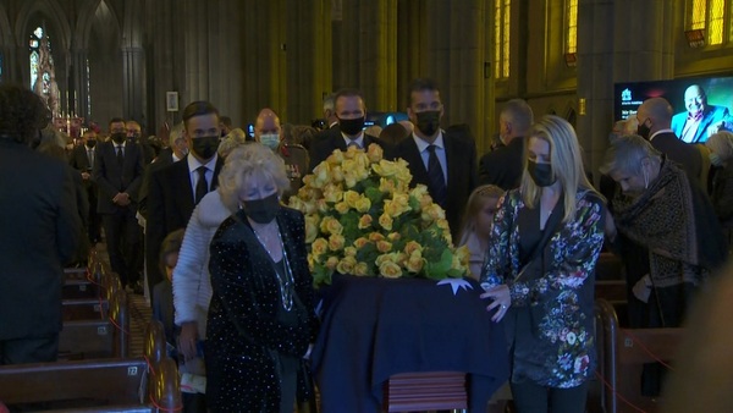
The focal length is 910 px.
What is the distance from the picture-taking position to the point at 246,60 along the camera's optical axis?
105 feet

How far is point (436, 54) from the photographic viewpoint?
16766 mm

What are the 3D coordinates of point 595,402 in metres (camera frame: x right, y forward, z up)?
(1.13, 4.52, -0.97)

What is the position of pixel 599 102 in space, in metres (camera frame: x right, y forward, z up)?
(3.10, 12.17, 1.39)

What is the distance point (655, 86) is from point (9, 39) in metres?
40.2

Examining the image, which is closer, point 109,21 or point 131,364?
point 131,364

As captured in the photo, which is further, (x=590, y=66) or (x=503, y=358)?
(x=590, y=66)

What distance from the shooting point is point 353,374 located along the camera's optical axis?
3453mm

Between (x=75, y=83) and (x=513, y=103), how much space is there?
4309cm

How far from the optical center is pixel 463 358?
11.2 ft

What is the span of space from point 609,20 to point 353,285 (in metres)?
9.89

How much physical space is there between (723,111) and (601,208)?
25.0 ft

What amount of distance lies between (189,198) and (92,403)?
158cm

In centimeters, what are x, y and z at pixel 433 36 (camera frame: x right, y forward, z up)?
(123, 1691, 315)

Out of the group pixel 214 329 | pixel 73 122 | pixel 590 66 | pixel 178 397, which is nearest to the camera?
pixel 178 397

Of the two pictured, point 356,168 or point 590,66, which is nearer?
point 356,168

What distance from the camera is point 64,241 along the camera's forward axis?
4348 mm

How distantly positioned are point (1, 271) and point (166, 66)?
32.0 metres

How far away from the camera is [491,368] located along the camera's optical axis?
3402mm

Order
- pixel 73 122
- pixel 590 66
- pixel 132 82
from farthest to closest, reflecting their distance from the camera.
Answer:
pixel 132 82 → pixel 73 122 → pixel 590 66

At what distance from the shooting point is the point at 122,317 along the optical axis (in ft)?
15.2

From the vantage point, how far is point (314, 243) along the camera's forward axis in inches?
148

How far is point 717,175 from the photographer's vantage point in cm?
784
